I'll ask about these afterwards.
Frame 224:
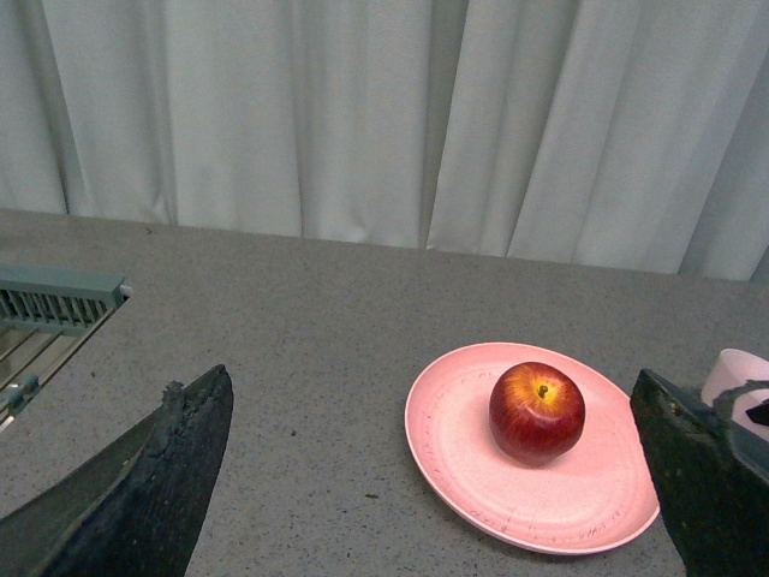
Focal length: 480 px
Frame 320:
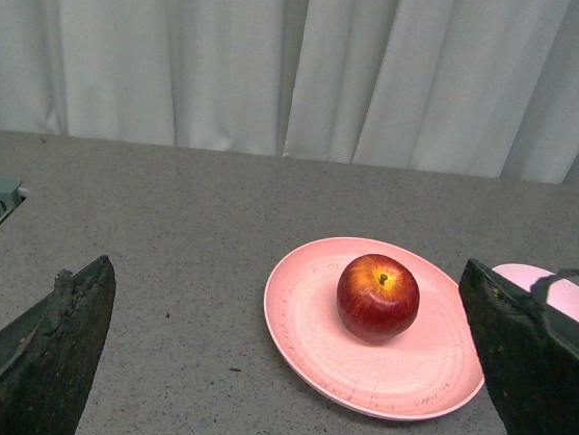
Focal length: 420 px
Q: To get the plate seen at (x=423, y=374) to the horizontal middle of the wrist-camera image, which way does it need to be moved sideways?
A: Left.
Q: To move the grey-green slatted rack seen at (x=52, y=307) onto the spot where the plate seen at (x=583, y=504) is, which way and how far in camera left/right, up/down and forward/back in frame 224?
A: Right by 61.7cm, down by 15.5cm and back by 26.2cm.
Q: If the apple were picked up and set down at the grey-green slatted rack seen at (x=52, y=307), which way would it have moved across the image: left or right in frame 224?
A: Left.
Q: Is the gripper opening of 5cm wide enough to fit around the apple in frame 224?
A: No.
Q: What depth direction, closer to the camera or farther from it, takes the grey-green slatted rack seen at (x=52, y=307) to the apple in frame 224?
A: Closer.
